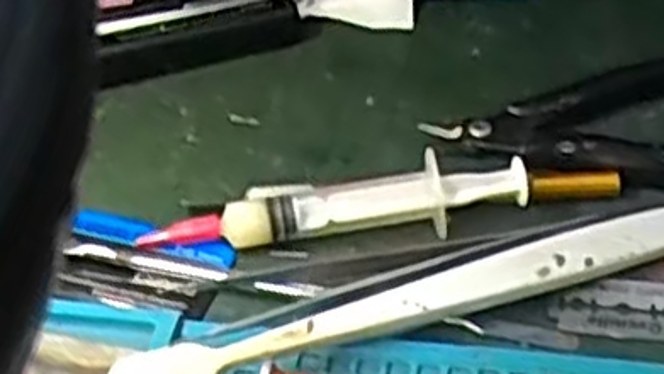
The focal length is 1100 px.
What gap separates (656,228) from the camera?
325 millimetres

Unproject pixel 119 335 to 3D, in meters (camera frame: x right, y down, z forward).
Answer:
(-0.057, 0.040, 0.298)

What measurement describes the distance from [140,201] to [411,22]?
14.0 centimetres

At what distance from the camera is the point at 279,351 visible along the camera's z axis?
11.03 inches

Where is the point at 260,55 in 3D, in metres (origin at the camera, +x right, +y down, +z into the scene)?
(-0.026, -0.048, 0.408)

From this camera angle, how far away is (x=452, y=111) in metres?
0.380

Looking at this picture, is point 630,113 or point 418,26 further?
point 418,26

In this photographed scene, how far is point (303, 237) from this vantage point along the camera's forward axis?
326 mm

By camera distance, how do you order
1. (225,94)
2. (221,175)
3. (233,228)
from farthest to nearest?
(225,94)
(221,175)
(233,228)

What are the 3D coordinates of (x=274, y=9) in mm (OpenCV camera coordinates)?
(-22, -66, 414)

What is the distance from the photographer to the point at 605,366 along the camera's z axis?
0.947 ft

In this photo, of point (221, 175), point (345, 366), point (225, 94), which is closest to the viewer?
point (345, 366)

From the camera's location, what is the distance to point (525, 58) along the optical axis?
0.415 metres

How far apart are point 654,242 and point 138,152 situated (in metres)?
0.168

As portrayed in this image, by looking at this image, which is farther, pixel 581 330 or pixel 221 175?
pixel 221 175

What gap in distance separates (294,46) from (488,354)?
0.551 ft

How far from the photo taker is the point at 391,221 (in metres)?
0.327

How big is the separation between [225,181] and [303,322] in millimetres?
86

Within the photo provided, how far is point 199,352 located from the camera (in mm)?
276

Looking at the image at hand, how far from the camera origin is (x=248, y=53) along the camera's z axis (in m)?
0.407

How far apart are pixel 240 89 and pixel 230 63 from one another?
13 mm

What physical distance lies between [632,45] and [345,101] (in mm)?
108

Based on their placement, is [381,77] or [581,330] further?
[381,77]
